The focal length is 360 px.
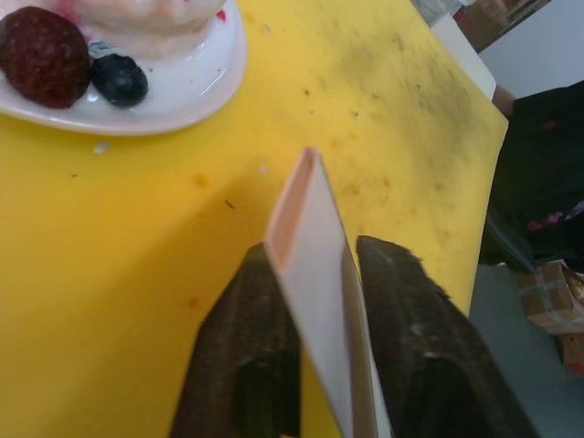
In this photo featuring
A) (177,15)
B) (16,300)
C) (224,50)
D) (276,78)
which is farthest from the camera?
(276,78)

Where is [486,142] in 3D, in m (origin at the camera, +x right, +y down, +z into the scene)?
(0.174, -0.069, 0.322)

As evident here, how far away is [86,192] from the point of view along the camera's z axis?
0.305ft

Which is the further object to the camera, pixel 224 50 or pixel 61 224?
pixel 224 50

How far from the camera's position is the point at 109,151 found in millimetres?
102

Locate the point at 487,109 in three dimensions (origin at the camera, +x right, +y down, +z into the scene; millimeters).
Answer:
(201, -113, 369)

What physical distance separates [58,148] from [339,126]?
4.96 inches

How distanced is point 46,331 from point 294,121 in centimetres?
12.0

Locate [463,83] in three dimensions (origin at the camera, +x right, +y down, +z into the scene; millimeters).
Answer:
(166, -133, 350)

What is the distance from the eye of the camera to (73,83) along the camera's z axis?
0.08 metres

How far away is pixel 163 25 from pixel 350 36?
16.5cm

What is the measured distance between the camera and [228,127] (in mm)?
134

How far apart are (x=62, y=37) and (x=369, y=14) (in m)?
0.25

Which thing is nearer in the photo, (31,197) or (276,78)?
(31,197)

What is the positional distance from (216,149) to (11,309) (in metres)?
0.07

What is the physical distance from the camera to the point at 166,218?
0.341 ft

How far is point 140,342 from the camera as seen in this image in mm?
86

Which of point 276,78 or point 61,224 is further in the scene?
point 276,78

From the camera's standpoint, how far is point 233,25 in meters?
0.14

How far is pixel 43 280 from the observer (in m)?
0.08

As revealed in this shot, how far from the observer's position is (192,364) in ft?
0.20

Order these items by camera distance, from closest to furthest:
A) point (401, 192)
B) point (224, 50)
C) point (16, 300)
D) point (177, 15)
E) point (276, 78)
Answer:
1. point (16, 300)
2. point (177, 15)
3. point (224, 50)
4. point (276, 78)
5. point (401, 192)

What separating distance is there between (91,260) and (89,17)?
0.196 feet
